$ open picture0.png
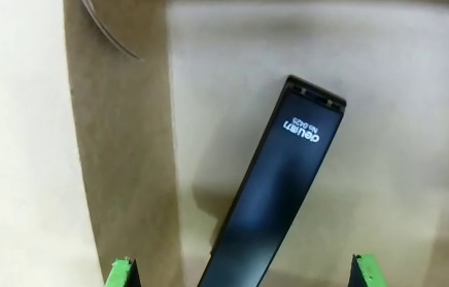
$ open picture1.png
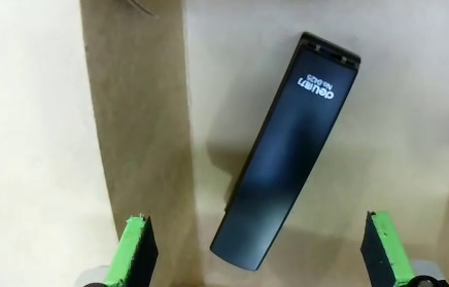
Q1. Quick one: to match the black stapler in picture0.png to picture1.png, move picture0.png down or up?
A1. up

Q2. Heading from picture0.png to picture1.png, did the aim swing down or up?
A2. down

